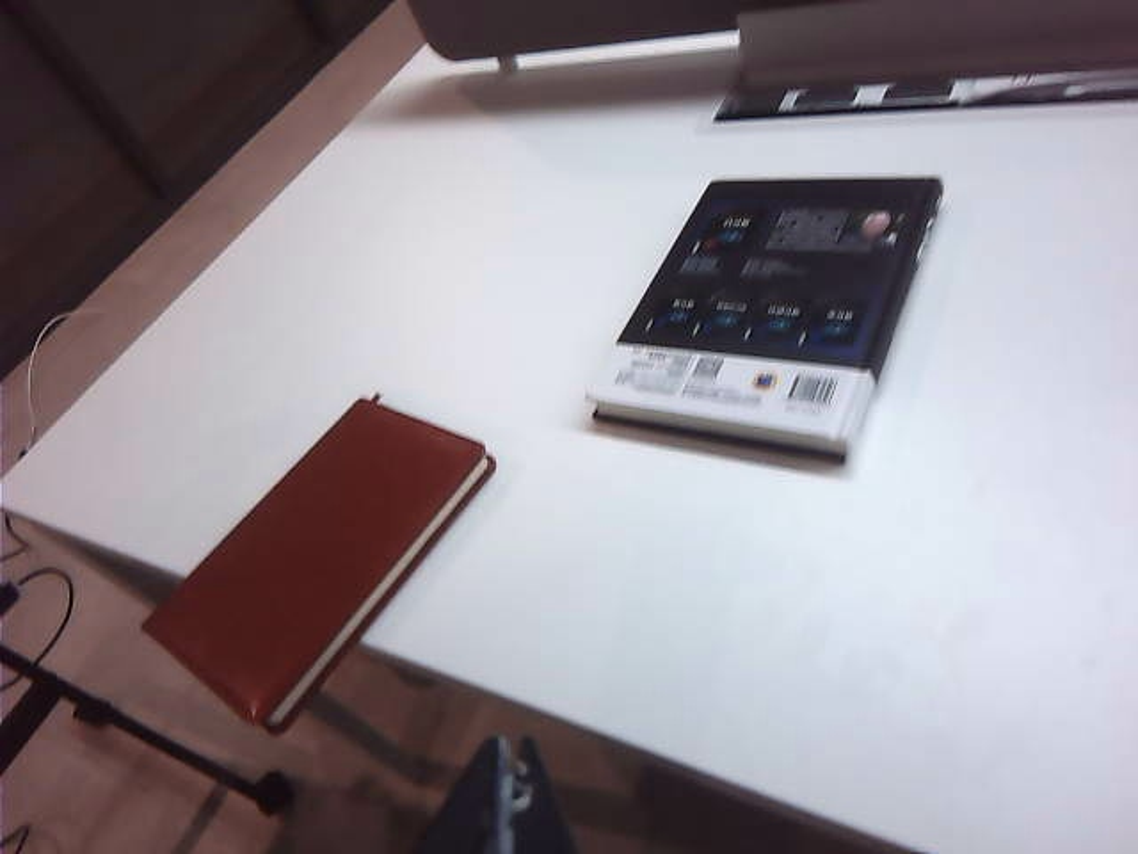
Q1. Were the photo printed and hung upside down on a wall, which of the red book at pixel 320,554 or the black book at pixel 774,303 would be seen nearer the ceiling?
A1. The red book.

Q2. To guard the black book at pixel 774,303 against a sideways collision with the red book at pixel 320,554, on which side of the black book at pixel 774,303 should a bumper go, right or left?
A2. Left.

